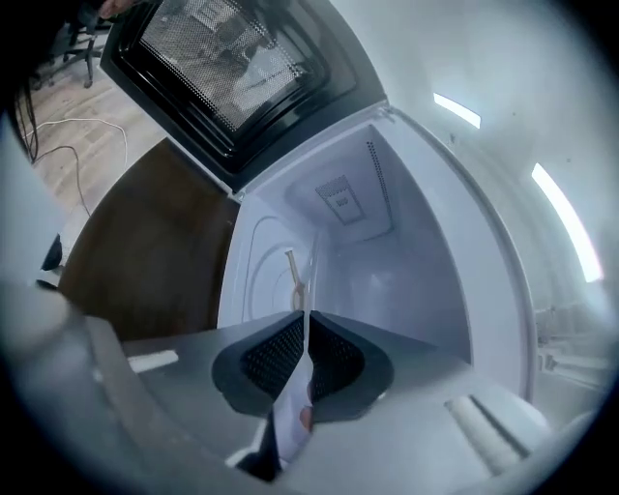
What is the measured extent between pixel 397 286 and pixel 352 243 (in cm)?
15.1

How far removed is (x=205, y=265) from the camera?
0.530ft

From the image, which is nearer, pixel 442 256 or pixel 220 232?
pixel 442 256

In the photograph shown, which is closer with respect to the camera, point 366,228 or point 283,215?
point 283,215

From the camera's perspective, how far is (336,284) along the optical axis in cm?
33.2

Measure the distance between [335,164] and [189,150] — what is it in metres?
0.197

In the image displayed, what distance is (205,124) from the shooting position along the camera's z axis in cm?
12.7

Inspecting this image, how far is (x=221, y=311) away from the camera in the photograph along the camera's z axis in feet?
0.443

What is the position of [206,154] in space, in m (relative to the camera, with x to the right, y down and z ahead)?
(-0.136, -0.115, 0.151)

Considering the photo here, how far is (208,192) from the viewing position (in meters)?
0.182

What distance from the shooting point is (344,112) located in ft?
0.395

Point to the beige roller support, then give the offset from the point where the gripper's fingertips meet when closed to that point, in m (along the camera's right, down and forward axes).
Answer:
(294, 271), offset (-0.020, -0.005, 0.132)

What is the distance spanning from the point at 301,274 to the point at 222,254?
0.425ft

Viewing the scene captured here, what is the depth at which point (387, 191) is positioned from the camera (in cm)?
20.6

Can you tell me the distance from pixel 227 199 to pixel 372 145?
0.215 m

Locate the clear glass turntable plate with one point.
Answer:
(296, 411)

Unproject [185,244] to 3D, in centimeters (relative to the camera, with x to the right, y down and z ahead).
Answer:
(-15.2, 0.3, 14.6)

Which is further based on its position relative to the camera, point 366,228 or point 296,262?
point 366,228

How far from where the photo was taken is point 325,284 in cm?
29.9
